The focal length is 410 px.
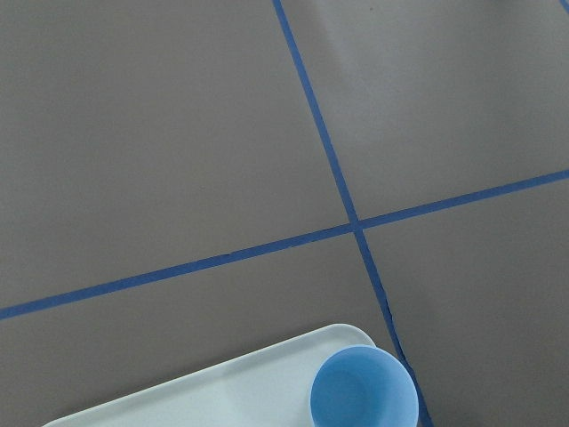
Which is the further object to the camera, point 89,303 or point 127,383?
point 89,303

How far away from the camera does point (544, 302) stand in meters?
0.411

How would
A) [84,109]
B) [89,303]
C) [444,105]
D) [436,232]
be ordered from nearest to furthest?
1. [89,303]
2. [436,232]
3. [84,109]
4. [444,105]

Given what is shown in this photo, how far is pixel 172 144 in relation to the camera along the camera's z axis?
451 millimetres

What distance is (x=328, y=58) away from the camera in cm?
51.2

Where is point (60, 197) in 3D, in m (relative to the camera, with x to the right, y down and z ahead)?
(-0.228, -0.019, 0.419)

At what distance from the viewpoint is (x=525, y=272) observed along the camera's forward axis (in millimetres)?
422

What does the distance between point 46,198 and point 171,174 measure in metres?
0.125

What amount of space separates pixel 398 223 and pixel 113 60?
0.379 m

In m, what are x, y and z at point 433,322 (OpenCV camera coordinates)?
(0.142, 0.102, 0.396)

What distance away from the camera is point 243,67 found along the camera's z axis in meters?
0.498

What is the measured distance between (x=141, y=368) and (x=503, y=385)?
327mm

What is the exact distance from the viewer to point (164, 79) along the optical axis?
48.4cm

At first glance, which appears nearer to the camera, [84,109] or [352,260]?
[352,260]

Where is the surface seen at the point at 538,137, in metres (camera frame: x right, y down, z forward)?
(0.300, -0.093, 0.488)

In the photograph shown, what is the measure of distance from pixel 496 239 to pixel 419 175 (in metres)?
0.104

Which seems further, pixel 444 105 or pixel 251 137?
pixel 444 105

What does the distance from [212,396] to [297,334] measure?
91 millimetres

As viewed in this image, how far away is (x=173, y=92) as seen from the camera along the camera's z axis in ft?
1.566

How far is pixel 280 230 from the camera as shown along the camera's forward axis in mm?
422

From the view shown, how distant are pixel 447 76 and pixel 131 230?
1.362 ft

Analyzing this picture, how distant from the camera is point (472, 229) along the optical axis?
0.436 metres

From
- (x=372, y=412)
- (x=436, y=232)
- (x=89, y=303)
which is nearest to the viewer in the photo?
(x=372, y=412)
